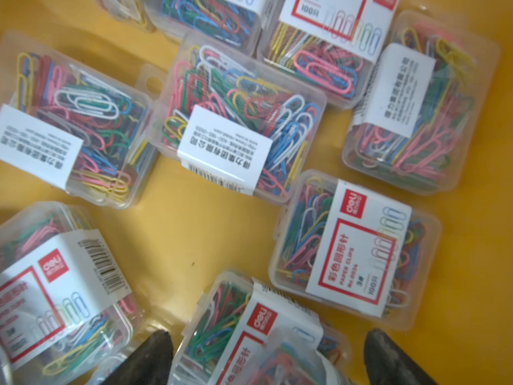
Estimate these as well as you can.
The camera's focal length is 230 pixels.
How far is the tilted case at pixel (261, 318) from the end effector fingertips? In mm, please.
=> Around 9 mm.
